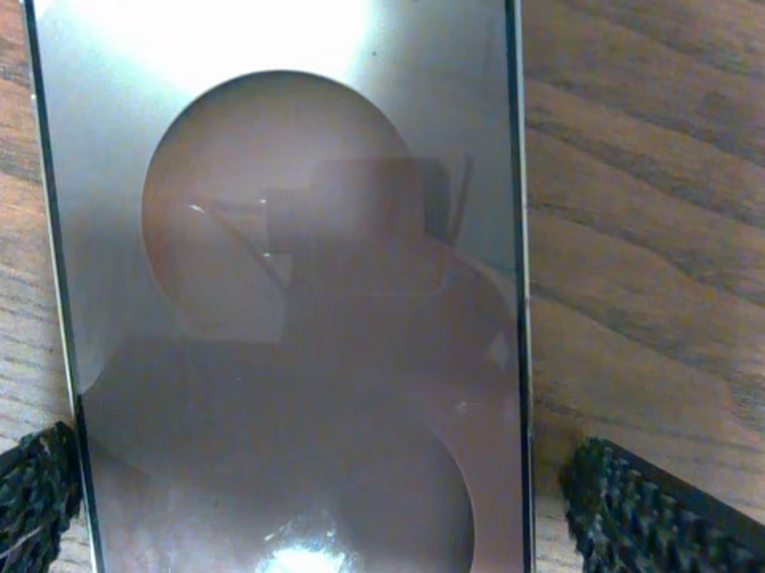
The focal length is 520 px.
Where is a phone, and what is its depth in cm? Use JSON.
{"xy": [282, 134], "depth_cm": 9.0}
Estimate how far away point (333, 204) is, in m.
0.09
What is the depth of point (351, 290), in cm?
9.3
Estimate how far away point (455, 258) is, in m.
0.09
